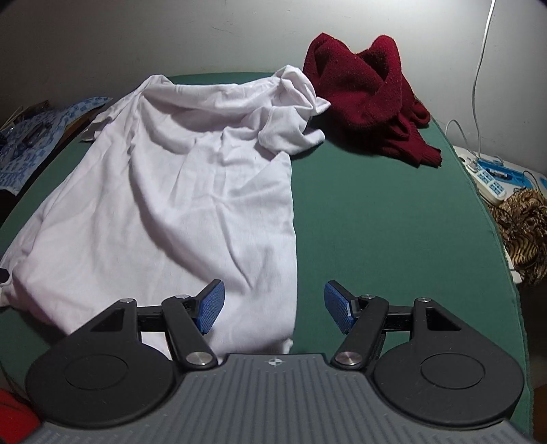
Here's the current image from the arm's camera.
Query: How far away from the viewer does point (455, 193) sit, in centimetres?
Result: 26.1
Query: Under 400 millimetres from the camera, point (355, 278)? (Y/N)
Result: Y
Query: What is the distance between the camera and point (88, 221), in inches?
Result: 8.7
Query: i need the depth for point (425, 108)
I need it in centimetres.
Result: 36.6
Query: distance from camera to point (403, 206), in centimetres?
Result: 24.4
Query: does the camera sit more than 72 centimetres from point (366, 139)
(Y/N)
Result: N
